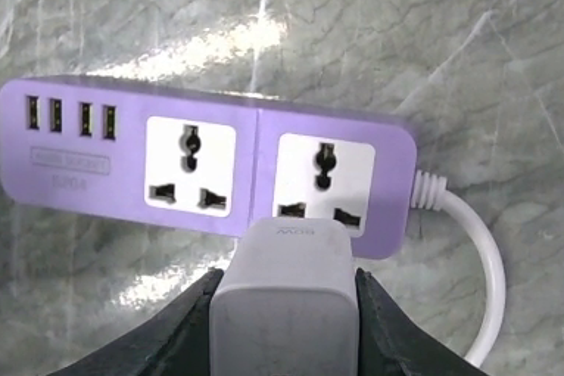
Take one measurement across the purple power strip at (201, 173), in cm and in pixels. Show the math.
Real span ≈ 4.9 cm
Endpoints: (194, 228), (212, 95)
Apparent span = √((212 - 194)² + (228 - 95)²) = 134 px
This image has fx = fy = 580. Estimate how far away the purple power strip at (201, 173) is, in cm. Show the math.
Depth = focal length · real span / apparent span = 580 · 4.9 / 134 = 21.2 cm
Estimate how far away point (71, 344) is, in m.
0.277
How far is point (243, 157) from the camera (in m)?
0.207
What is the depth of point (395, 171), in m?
0.200
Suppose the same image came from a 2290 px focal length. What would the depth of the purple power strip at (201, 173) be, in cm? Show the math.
Depth = focal length · real span / apparent span = 2290 · 4.9 / 134 = 83.7 cm
